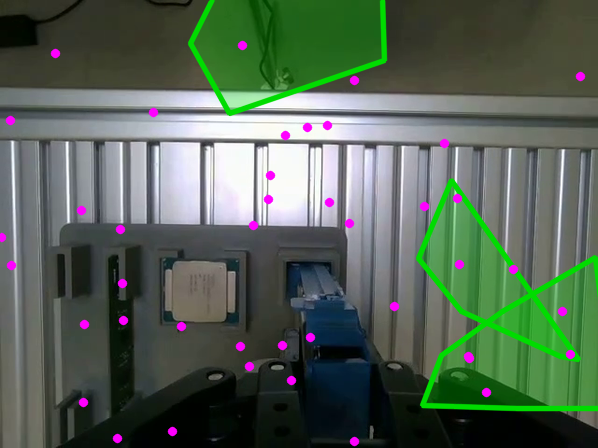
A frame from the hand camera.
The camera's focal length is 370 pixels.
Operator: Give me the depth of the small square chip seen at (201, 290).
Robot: 25.0 cm.
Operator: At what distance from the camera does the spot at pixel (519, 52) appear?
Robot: 107.7 cm.
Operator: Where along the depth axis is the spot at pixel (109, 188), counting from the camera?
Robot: 26.6 cm.
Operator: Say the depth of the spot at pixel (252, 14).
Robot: 107.0 cm.
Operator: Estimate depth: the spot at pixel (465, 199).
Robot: 27.1 cm.
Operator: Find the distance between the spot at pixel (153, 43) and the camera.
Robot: 107.2 cm.
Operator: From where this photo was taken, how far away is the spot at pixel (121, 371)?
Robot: 25.2 cm.
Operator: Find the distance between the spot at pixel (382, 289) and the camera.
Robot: 27.2 cm.
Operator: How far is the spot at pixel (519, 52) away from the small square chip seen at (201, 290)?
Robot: 123.3 cm.
